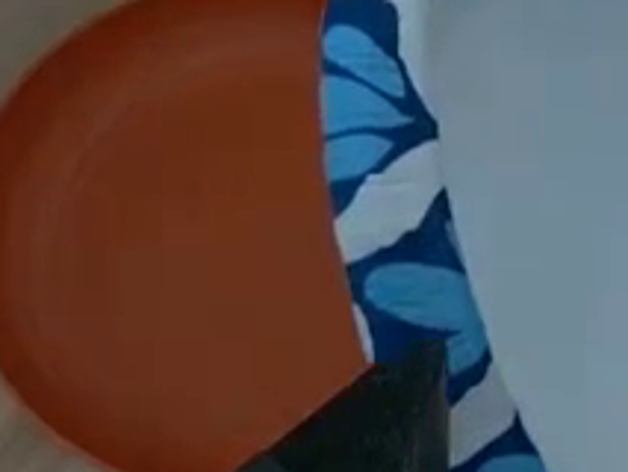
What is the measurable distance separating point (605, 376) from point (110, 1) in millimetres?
289

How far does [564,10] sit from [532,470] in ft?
0.376

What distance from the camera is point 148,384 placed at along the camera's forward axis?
33.5cm

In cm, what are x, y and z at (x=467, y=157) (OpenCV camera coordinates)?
(2.9, -1.5, 17.7)

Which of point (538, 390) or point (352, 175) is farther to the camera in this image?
point (538, 390)

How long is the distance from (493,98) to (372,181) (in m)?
0.076

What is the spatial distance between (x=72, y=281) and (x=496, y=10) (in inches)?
8.30

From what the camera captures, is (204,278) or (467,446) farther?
(204,278)

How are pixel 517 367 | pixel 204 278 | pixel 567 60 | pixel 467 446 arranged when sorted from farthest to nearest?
pixel 204 278 → pixel 567 60 → pixel 517 367 → pixel 467 446

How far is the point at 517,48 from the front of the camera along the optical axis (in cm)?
18.8

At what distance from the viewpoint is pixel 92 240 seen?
1.169 ft

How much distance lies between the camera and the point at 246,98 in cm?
37.8

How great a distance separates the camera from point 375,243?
0.115 m

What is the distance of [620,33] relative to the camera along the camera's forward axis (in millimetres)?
206

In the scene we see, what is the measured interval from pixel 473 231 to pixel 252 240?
0.623 ft

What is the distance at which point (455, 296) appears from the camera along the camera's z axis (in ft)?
0.377

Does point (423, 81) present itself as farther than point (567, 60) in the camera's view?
No

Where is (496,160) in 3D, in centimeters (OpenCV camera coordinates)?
(3.6, -1.5, 18.3)

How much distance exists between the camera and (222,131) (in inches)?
14.71

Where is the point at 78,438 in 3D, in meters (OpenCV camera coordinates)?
(-0.071, 0.062, 0.314)

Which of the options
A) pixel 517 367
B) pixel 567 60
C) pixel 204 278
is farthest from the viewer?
pixel 204 278

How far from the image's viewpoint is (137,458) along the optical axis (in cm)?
31.5

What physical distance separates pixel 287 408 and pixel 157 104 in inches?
5.00
